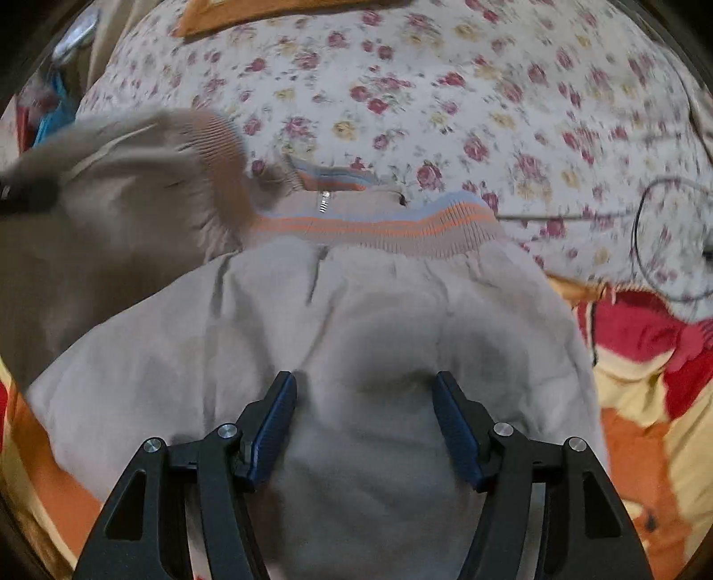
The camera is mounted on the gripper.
Checking the floral sheet @ column 445, row 89 against the beige zip jacket @ column 356, row 312, the farther from the camera turns out to be the floral sheet.
distance from point column 244, row 354 to the beige zip jacket @ column 356, row 312 is roughly 0.056 m
The z-distance from the camera to point column 283, row 124 is 0.264 m.
